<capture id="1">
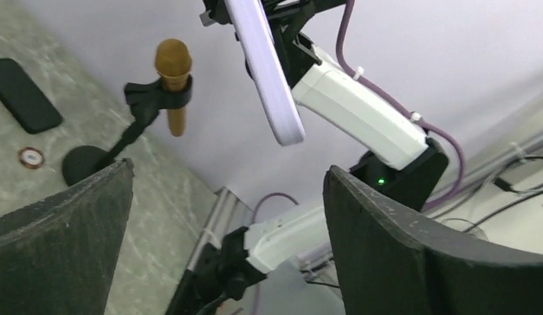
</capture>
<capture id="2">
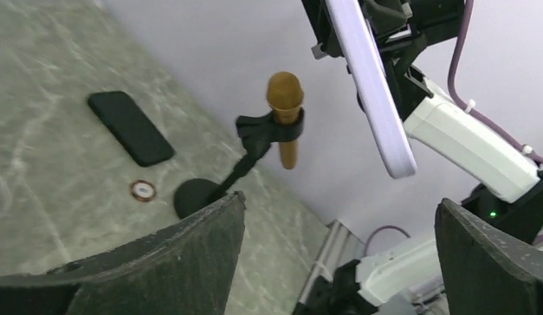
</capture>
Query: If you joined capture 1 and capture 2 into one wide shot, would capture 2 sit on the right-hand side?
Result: no
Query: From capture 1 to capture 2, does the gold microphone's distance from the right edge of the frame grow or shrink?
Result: shrink
